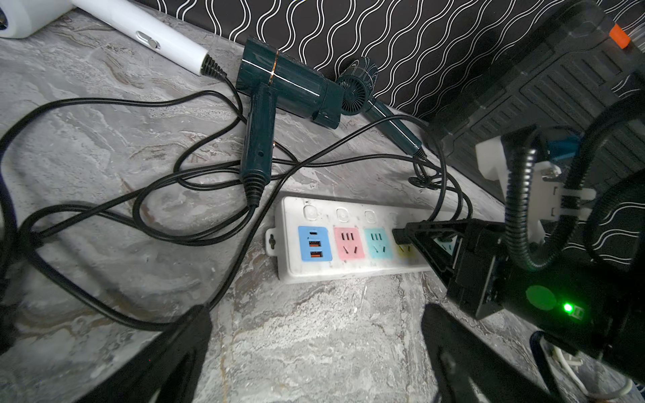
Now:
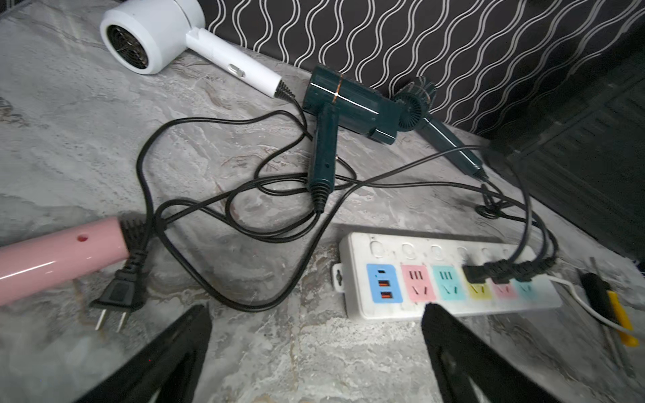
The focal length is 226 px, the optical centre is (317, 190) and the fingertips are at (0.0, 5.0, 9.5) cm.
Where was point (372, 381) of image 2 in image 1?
[313, 376]
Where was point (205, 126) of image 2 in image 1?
[105, 109]
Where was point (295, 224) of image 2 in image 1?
[227, 221]
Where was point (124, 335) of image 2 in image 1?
out of view
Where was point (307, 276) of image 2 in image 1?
[242, 278]
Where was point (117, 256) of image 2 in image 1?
out of view
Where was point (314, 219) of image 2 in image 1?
[248, 214]
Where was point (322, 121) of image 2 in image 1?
[257, 103]
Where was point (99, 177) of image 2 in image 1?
out of view
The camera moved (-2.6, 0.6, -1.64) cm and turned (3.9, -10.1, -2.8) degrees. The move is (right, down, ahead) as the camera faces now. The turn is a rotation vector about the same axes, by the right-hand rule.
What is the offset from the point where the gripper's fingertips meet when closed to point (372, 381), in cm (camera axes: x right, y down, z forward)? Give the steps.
In image 1: (313, 376)
Lens distortion: small
Corrected for the turn = (313, 376) rotated by (-3.9, 10.1, 2.8) degrees = (344, 406)
Parallax in x = 344 − 372 = -28 px
Pixels from centre = 344 − 317 = 27 px
Depth = (focal length × move right − pixels from centre × move ahead) / parallax = (226 × (-2.6) − 27 × (-1.64)) / (-28) = (-587.6 − (-44.28)) / (-28) = -543.32 / (-28) = 19.4 cm
Right of the camera ≈ 4.7 cm
Down from the camera ≈ 15.4 cm
Offset = (right, down, depth) − fingertips = (4.7, 15.4, 19.4) − (0.0, 5.0, 9.5) = (4.7, 10.4, 9.9) cm
If I closed now, would that point be between the fingertips? no
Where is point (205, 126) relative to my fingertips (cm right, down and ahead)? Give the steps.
In image 1: (105, 109)
Lens distortion: small
Corrected for the turn = (105, 109) rotated by (-3.9, 10.1, 2.8) degrees = (176, 127)
Parallax in x = 176 − 205 = -29 px
Pixels from centre = 176 − 317 = -141 px
Depth = (focal length × move right − pixels from centre × move ahead) / parallax = (226 × (-2.6) − (-141) × (-1.64)) / (-29) = (-587.6 − 231.24) / (-29) = -818.84 / (-29) = 28.2 cm
Right of the camera ≈ -14.1 cm
Down from the camera ≈ -7.5 cm
Offset = (right, down, depth) − fingertips = (-14.1, -7.5, 28.2) − (0.0, 5.0, 9.5) = (-14.1, -12.5, 18.7) cm
If I closed now, would that point be between the fingertips? no
